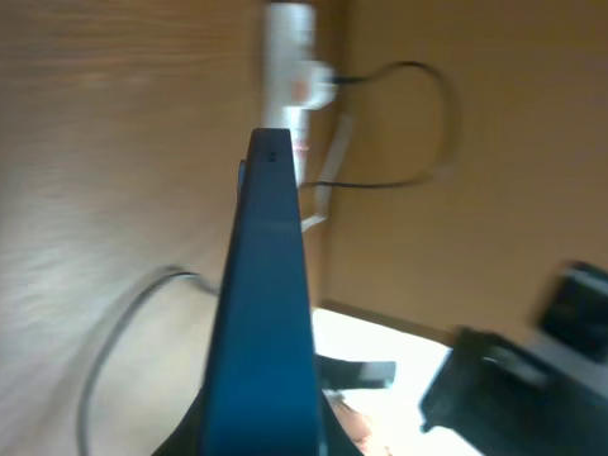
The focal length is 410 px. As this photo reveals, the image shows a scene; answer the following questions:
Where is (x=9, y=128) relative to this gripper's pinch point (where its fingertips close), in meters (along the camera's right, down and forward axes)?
(-0.128, -0.080, 0.084)

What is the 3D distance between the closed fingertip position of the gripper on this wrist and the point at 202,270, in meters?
0.298

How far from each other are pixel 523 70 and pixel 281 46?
0.502 metres

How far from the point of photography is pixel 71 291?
0.231 meters

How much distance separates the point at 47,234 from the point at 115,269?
0.062m

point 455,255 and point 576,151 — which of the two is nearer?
point 576,151

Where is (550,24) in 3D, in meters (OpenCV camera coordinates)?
(0.402, -0.333, 0.702)

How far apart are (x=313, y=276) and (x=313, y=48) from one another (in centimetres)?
45.7

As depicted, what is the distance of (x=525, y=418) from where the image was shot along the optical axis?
0.245 meters

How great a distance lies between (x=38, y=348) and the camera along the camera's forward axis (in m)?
0.214

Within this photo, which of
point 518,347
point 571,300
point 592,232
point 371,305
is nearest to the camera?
point 571,300

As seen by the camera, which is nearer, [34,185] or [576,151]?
[34,185]

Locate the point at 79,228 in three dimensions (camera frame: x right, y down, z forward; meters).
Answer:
(-0.131, 0.000, 0.229)

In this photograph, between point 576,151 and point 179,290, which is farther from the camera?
point 576,151

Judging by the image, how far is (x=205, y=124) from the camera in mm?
345

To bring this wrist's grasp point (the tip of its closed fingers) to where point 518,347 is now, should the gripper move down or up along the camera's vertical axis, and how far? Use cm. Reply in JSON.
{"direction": "down", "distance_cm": 3.9}

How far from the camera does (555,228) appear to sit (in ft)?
2.638

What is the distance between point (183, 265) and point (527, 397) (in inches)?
10.29

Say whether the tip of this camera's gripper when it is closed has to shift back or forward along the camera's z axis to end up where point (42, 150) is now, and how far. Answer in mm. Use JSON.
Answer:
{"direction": "forward", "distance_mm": 102}

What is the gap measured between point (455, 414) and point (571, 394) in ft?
0.208

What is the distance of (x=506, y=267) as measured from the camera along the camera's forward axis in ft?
2.818

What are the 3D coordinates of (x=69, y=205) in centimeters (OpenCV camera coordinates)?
(-13.1, -1.2, 21.9)

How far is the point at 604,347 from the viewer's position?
229 millimetres

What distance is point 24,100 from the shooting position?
0.604 feet

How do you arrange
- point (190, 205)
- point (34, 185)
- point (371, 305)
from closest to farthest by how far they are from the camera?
1. point (34, 185)
2. point (190, 205)
3. point (371, 305)

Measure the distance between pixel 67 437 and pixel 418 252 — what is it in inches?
30.57

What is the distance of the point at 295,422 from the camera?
2.56 inches
